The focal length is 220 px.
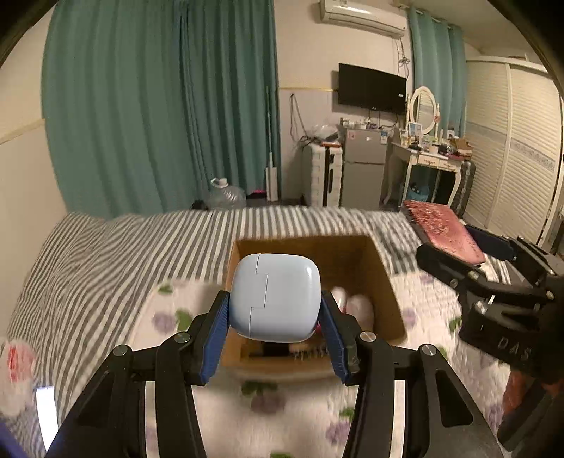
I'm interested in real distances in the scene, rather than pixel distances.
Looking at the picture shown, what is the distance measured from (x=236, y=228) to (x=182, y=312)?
246 mm

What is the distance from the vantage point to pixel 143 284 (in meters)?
0.347

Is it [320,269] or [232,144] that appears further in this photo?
[232,144]

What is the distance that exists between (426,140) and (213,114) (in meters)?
2.130

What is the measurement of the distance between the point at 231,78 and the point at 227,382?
224.1cm

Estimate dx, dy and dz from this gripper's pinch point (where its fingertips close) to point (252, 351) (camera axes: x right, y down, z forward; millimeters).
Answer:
(-32, 129, 163)

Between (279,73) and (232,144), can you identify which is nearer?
(279,73)

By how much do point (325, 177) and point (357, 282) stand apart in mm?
1501

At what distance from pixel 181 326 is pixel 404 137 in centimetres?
221.0

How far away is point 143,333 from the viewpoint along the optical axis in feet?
0.894

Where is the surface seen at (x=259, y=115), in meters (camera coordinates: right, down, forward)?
(-0.137, -1.220, 1.842)

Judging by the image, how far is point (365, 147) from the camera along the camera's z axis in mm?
1582

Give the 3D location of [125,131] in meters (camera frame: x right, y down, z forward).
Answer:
(-0.883, -0.657, 0.947)

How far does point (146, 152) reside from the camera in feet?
3.971

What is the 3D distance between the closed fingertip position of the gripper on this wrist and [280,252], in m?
0.212

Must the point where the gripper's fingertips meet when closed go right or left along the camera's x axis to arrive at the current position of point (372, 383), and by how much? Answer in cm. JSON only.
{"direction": "right", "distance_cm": 2.9}

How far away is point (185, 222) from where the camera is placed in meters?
0.539

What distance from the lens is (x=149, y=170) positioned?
1275 mm

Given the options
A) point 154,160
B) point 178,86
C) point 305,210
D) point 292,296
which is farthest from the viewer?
point 178,86

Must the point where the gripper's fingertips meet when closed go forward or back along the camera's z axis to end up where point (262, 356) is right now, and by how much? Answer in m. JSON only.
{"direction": "forward", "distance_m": 0.154}

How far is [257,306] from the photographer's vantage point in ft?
0.332

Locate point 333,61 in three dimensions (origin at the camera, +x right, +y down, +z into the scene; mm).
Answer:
(561, -1678, 1446)

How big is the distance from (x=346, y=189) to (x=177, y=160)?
151.4cm

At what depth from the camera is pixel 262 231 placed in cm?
49.0

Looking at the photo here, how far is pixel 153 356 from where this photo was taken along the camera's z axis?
2.52 inches

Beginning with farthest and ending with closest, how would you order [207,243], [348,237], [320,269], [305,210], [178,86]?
[178,86] → [305,210] → [207,243] → [320,269] → [348,237]

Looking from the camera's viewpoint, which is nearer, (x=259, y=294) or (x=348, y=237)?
(x=259, y=294)
